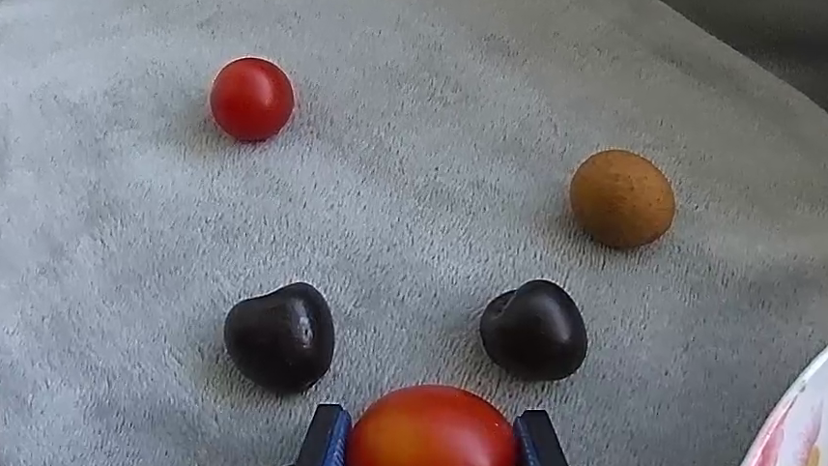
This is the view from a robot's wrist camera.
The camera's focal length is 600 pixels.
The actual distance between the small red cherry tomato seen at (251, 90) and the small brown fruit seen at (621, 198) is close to eleven centimetres.
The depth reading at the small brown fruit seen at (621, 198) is fourteen centimetres.
